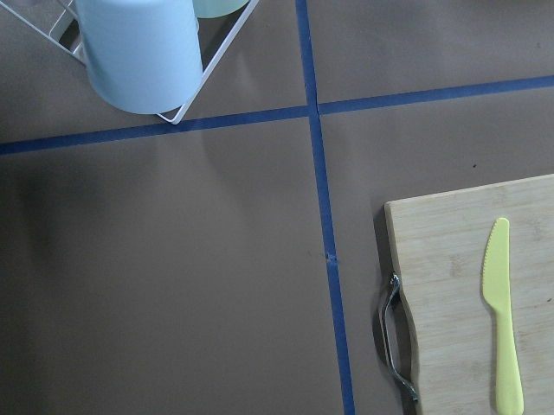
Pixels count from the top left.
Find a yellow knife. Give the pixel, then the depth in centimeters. x=506, y=320, 34.7 centimetres
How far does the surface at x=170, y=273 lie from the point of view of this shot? 36.1 centimetres.
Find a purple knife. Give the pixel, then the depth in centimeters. Can't see any purple knife.
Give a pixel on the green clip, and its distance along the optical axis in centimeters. Not found.
